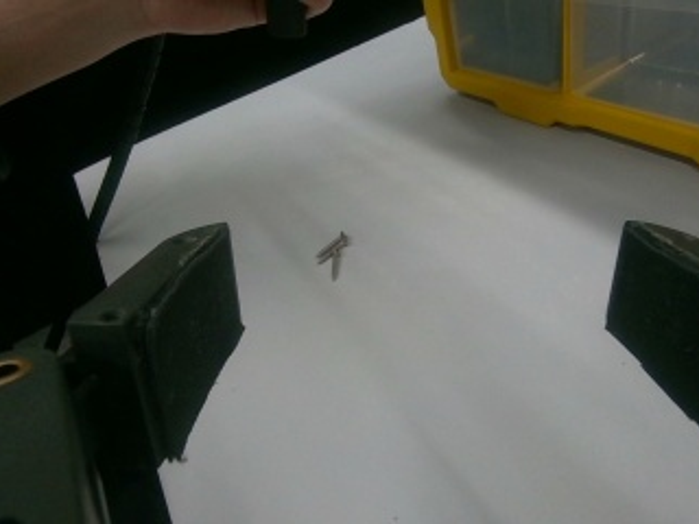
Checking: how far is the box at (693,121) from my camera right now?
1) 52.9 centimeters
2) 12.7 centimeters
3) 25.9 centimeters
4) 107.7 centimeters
3
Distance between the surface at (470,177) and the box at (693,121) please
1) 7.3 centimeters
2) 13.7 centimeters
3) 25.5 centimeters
2
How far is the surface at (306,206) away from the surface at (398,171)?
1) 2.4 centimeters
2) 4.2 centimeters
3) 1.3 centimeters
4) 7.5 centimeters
4
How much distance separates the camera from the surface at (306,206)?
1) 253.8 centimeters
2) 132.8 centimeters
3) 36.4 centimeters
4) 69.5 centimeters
3
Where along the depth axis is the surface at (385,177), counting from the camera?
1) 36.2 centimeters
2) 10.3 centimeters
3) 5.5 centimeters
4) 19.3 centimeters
1
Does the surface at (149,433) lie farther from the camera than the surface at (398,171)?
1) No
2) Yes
1
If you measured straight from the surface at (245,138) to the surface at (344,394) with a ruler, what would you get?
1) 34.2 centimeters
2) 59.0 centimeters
1
